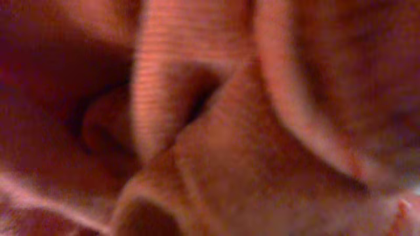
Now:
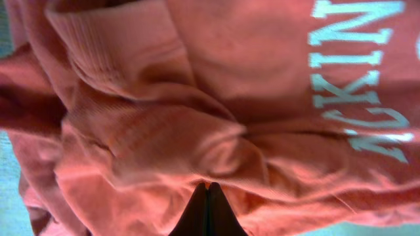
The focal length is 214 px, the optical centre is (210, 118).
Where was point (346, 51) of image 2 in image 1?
out of view
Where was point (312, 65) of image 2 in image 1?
out of view
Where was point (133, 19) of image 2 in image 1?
out of view
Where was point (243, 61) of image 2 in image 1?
out of view
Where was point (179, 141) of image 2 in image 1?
out of view
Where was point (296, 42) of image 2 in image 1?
out of view
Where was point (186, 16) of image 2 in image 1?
out of view
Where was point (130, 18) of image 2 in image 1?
out of view
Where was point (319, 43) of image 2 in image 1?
out of view
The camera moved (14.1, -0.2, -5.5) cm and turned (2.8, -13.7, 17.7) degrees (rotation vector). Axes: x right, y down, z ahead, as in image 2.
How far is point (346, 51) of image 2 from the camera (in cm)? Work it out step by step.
In image 1: out of view, so can't triangulate
Depth by eye: about 11.2 cm
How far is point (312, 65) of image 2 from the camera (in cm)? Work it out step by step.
In image 1: out of view, so can't triangulate
Depth by eye: about 11.7 cm
